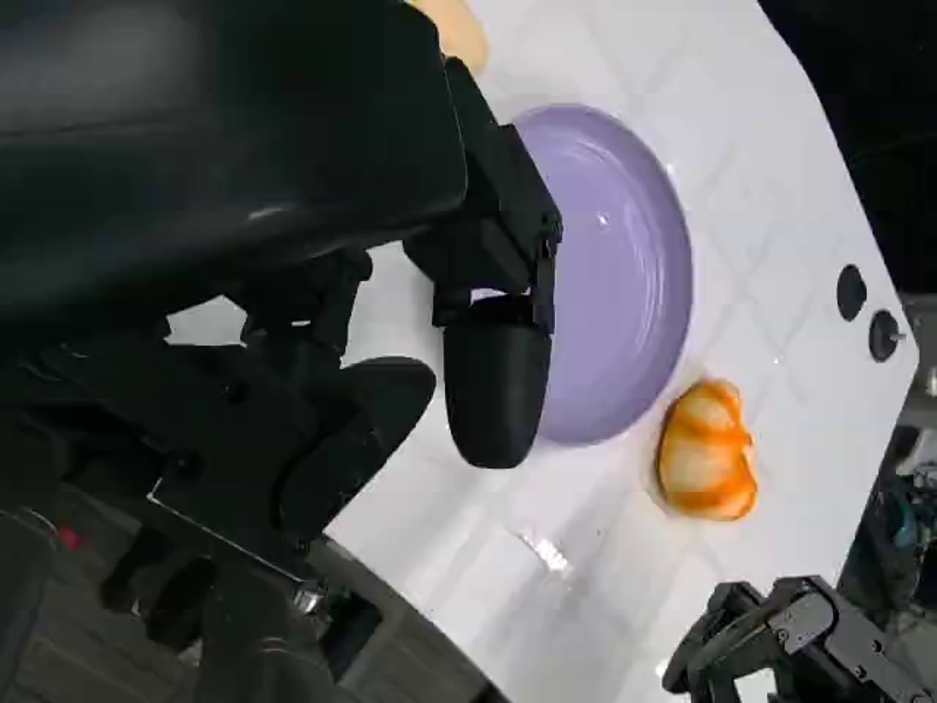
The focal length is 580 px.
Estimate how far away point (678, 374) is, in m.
0.43
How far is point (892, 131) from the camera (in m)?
0.76
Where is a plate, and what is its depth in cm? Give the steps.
Pixel: (622, 259)
Opposite edges: (597, 111), (622, 429)
Apparent span = sqrt((622 - 597)**2 + (429 - 111)**2) = 319 px
Actual span ~ 19.6 cm
Distance = focal length * actual span / apparent span = 580 * 19.6 / 319 = 35.6 cm
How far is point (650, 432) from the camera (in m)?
0.41
